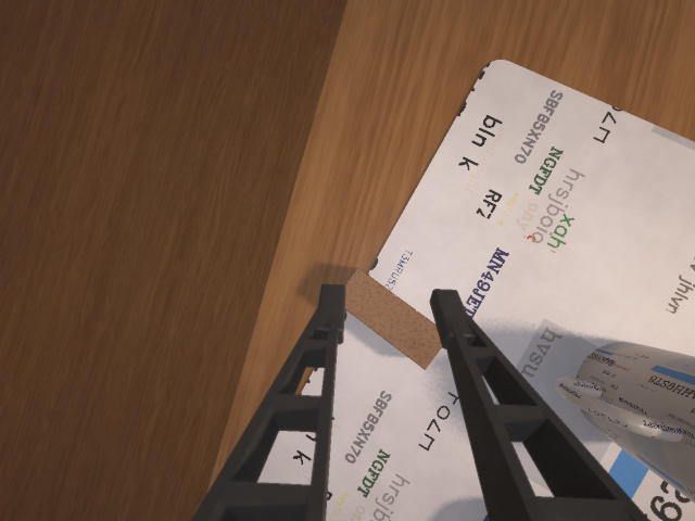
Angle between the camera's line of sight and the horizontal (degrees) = 83 deg
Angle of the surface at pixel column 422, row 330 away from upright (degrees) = 90 deg
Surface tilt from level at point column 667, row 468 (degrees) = 88 deg
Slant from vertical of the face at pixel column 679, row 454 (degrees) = 1 deg
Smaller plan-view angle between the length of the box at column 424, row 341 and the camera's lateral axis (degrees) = 36 deg
